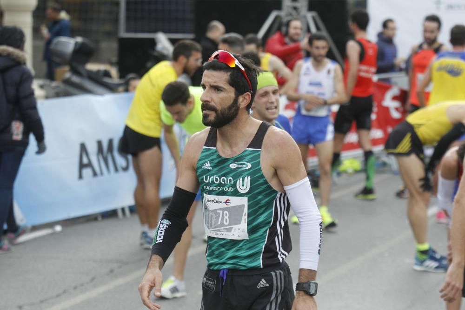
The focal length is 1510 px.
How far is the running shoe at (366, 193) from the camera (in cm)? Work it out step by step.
Edges: (354, 194), (376, 197)
Actual size across the line of sight ≈ 28.0 cm
Apparent size = √((376 - 354)² + (197 - 194)²) = 22 px
Depth = focal length · actual size / apparent size = 1510 · 28.0 / 22 = 1921.8 cm
